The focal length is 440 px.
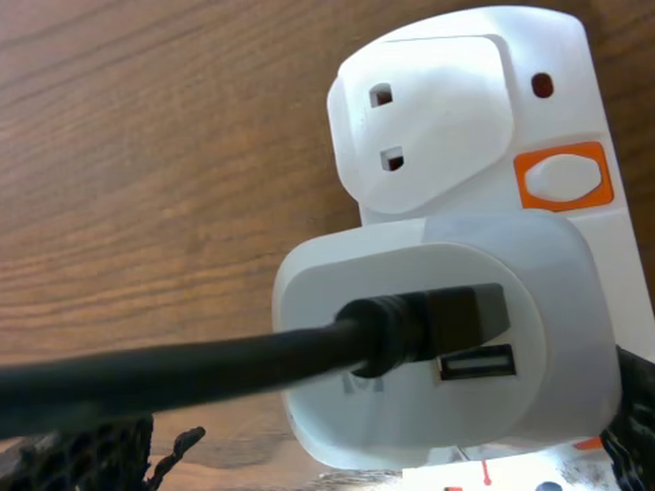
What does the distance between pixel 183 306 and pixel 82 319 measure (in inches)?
2.45

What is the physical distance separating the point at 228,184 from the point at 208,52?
0.189ft

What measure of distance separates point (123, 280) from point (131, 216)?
0.094ft

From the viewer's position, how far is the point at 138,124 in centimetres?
20.2

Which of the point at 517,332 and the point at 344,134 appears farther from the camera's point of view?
the point at 344,134

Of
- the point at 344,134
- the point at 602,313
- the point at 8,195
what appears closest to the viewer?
the point at 602,313

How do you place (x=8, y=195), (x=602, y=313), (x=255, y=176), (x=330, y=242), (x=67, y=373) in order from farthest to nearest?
(x=8, y=195) → (x=255, y=176) → (x=330, y=242) → (x=602, y=313) → (x=67, y=373)

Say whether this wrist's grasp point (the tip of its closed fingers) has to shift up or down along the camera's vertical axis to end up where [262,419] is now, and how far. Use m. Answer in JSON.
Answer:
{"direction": "down", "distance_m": 0.030}

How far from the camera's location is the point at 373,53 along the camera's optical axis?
4.85 inches

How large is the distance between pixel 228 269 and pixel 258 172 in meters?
0.039

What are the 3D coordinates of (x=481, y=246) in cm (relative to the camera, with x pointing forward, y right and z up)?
(7.7, 2.7, 0.0)

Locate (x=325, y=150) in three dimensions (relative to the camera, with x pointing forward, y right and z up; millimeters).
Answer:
(159, 0, 34)

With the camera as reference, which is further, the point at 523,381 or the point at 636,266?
the point at 636,266

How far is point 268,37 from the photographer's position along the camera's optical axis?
172 millimetres

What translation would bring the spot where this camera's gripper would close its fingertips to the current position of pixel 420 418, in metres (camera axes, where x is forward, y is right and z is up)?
(-0.013, 0.012, 0.002)

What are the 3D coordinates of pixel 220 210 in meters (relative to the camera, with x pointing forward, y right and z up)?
(0.179, -0.042, 0.014)

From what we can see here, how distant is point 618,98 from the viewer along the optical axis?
118 mm

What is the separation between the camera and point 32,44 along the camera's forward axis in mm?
240

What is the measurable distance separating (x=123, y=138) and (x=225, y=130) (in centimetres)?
5.8

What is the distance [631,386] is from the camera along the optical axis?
0.253 ft

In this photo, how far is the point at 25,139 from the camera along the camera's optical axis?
0.239 m

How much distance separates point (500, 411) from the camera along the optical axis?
0.247ft

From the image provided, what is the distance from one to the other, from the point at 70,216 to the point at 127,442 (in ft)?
0.535

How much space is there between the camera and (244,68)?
17.6 cm

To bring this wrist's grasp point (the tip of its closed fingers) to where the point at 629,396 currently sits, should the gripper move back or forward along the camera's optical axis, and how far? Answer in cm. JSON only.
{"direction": "back", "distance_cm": 1.7}

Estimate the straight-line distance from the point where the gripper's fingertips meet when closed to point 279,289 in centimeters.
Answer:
3.0
